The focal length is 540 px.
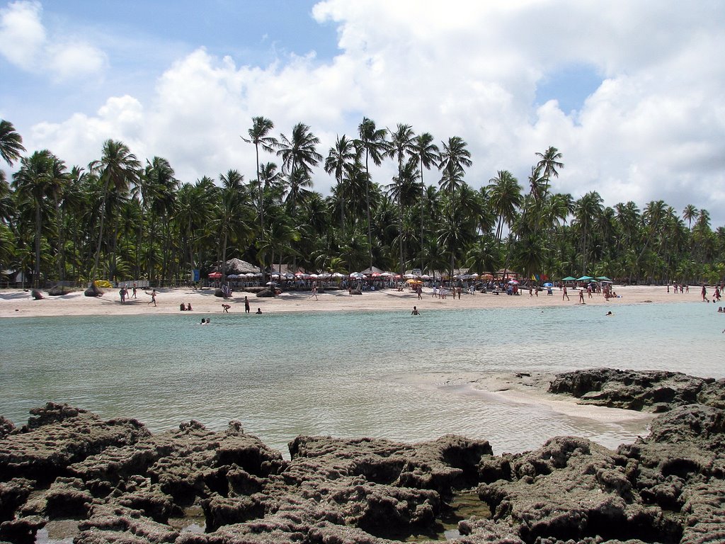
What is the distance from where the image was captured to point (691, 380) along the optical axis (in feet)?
32.8

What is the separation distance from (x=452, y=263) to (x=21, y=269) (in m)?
51.5

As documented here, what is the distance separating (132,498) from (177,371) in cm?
982

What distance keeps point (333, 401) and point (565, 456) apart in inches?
219

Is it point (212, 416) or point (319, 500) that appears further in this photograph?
point (212, 416)

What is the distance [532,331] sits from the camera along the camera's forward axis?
24984mm

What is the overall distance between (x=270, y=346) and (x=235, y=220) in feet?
106

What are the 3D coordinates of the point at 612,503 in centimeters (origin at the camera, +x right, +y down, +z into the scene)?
(218, 203, 471)

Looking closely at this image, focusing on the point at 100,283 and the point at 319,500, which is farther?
the point at 100,283

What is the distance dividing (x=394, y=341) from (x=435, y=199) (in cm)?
5737

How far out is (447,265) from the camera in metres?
67.3

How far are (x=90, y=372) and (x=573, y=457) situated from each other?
1283 cm

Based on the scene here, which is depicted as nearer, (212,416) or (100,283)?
(212,416)

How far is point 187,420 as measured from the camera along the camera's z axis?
9.25 meters

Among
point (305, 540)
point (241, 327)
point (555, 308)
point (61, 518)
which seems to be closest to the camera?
point (305, 540)

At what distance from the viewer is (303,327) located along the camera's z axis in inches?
1073

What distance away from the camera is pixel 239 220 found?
166 ft

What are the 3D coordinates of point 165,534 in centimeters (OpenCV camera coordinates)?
(-167, 222, 455)

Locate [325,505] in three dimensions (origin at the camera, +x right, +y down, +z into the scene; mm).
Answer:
(-336, 2106, 4859)

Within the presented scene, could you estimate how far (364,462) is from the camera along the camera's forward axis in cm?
576

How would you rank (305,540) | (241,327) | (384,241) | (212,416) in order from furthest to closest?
(384,241) > (241,327) > (212,416) > (305,540)

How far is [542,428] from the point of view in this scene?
850cm

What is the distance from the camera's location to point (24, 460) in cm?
585
